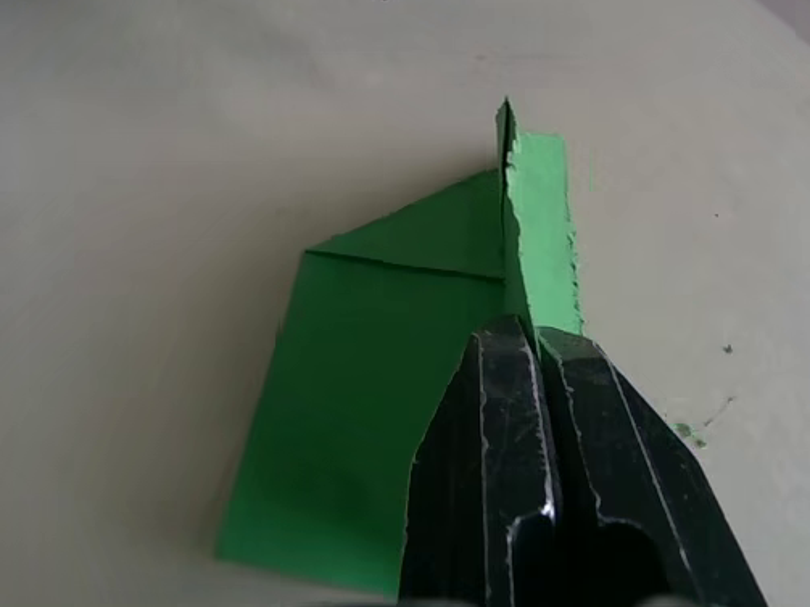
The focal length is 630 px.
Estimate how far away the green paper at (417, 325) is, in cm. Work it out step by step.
Actual span ≈ 12.4 cm
Opposite edges: (251, 563), (550, 137)
Span in the image = √((550 - 251)² + (563 - 137)²) = 520 px
Depth = focal length · actual span / span in the image = 630 · 12.4 / 520 = 15.0 cm
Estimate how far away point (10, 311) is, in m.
0.13
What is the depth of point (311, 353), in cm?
14.0
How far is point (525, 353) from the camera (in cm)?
8.0
